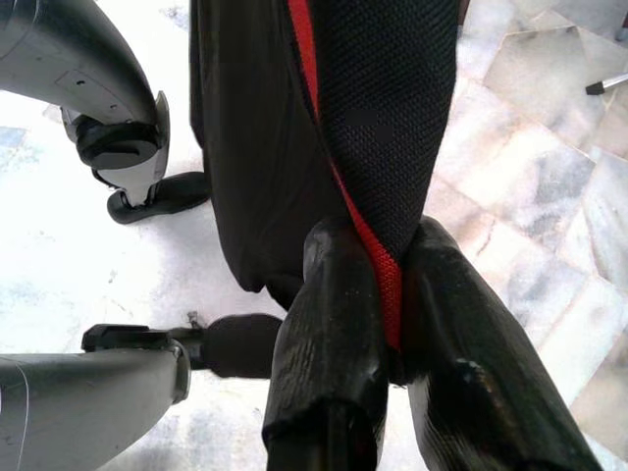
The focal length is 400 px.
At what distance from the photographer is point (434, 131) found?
6.5 centimetres

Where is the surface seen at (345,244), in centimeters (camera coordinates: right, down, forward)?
(0.6, 0.2, 7.0)

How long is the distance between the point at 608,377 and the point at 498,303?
3.198 ft

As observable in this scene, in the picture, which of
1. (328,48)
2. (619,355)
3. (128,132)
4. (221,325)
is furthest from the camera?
(619,355)

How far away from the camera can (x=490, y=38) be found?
94.2 centimetres

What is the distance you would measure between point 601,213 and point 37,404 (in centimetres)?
105.5

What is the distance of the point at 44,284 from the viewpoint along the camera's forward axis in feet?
2.119

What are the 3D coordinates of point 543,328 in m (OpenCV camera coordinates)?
(0.469, 0.195, 0.799)

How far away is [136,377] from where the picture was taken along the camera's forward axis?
29.4 cm

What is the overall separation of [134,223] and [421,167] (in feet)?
2.331

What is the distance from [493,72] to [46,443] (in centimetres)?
103.7

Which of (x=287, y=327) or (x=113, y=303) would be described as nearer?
(x=287, y=327)

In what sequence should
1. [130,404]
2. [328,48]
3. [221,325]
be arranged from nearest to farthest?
[328,48] < [130,404] < [221,325]

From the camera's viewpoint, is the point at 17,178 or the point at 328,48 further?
the point at 17,178

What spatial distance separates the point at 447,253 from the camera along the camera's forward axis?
0.226 ft

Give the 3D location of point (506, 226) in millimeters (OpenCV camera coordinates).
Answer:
(413, -14, 837)

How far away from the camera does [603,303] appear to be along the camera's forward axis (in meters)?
0.833

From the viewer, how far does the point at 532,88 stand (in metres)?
0.930

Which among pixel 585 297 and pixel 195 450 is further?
pixel 585 297

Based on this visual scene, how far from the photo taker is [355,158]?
65 millimetres

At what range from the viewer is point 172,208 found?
27.32 inches

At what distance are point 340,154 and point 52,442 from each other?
0.239m

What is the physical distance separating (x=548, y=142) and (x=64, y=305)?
1042 millimetres
